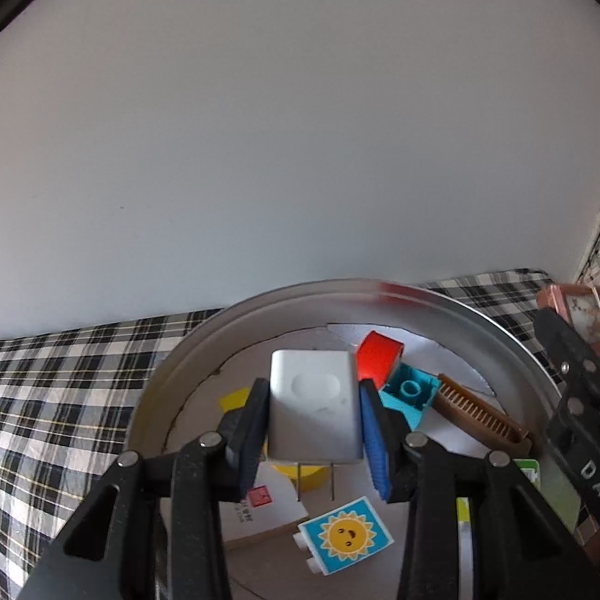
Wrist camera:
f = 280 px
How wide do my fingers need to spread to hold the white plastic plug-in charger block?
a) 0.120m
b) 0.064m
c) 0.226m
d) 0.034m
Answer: d) 0.034m
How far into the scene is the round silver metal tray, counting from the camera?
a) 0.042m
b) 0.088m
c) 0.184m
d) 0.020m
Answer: c) 0.184m
